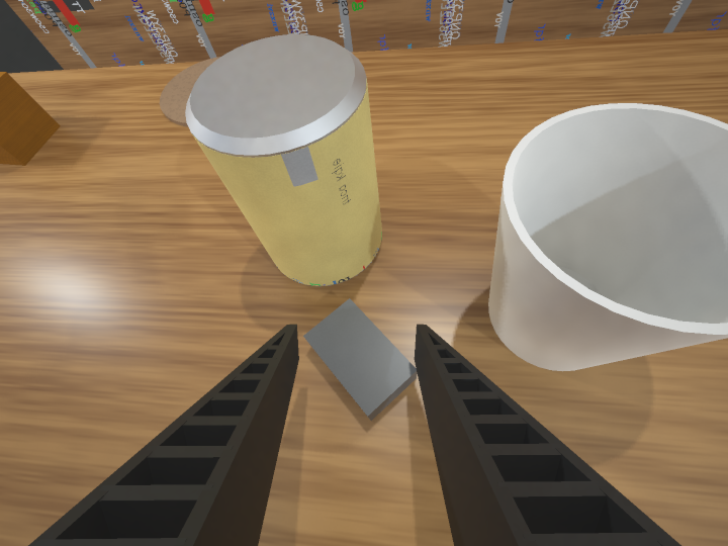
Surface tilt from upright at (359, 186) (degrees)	0°
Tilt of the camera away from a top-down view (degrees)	30°
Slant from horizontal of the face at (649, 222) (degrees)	81°
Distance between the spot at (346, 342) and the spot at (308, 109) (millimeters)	108mm
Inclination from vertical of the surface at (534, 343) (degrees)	8°
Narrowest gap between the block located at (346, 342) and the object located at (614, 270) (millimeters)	47mm
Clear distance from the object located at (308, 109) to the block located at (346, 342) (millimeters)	19mm
